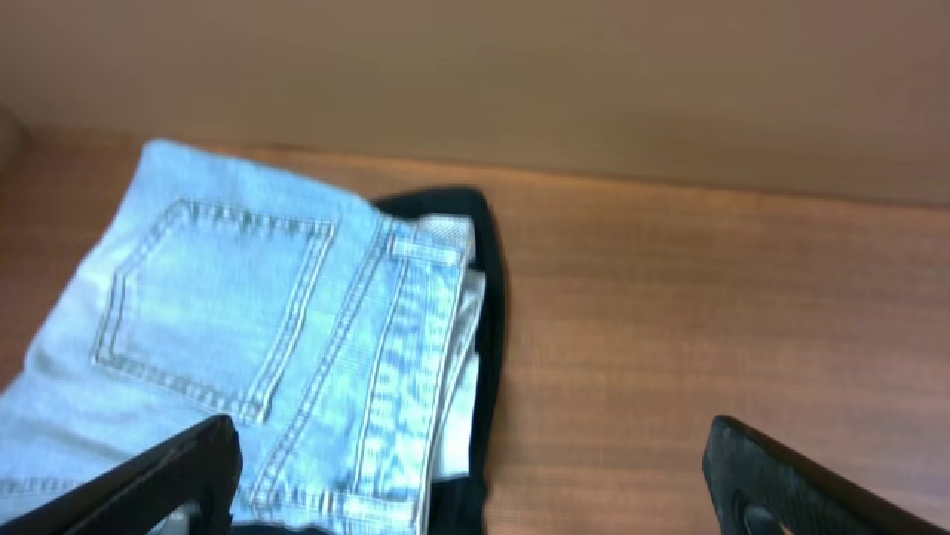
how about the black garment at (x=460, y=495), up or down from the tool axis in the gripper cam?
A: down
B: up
A
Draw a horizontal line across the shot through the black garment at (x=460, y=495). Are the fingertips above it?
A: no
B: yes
B
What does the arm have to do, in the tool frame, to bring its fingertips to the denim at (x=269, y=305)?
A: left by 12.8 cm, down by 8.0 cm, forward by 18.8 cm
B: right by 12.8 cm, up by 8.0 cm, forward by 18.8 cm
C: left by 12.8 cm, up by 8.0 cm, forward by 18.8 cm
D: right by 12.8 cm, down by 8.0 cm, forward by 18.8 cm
A
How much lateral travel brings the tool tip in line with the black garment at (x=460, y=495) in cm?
Left by 0.8 cm.
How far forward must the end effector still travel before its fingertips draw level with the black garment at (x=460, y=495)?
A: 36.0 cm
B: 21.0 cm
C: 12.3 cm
C
